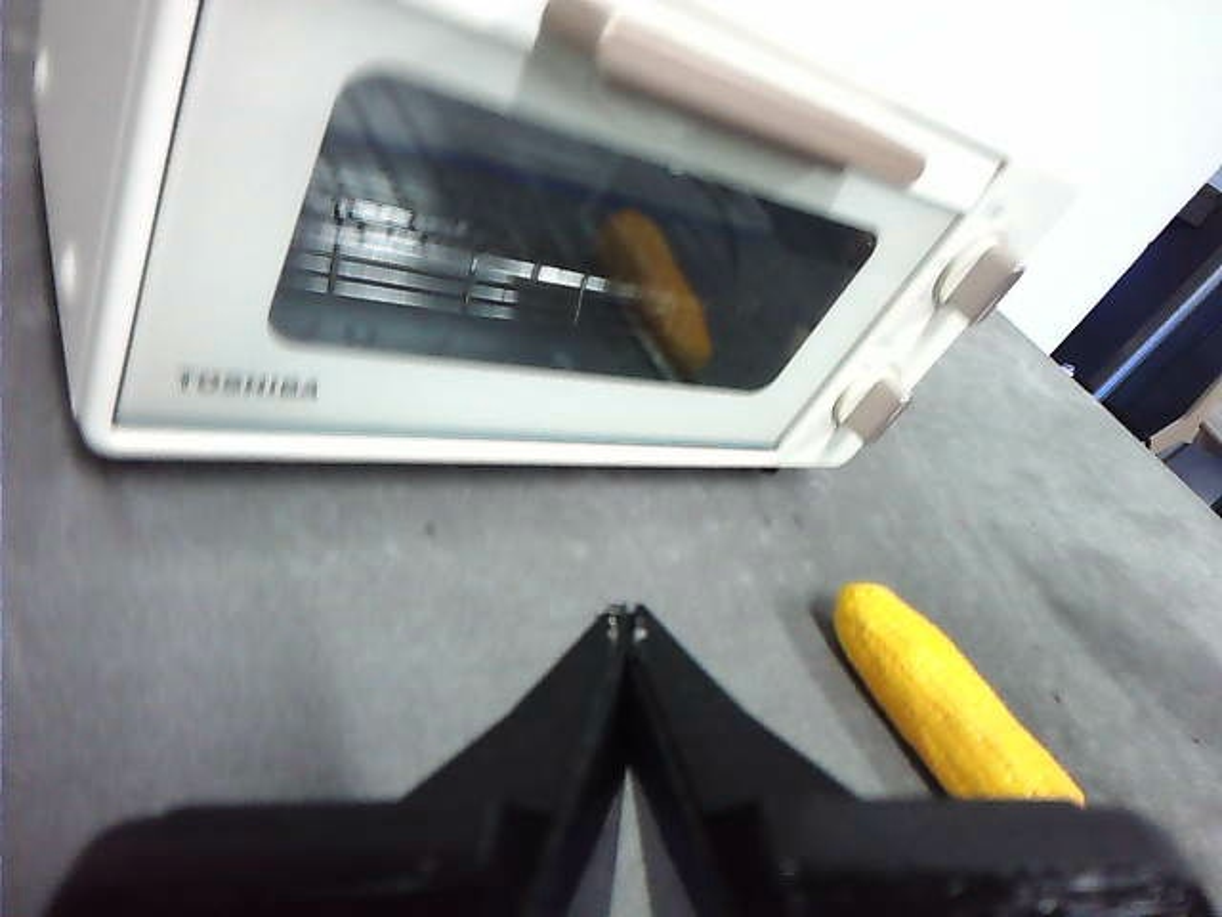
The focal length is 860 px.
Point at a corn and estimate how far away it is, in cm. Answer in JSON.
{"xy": [946, 698], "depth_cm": 36.6}
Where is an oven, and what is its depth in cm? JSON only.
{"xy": [231, 344], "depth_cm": 25.2}
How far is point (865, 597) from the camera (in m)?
0.400
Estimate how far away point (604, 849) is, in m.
0.098
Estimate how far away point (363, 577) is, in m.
0.303
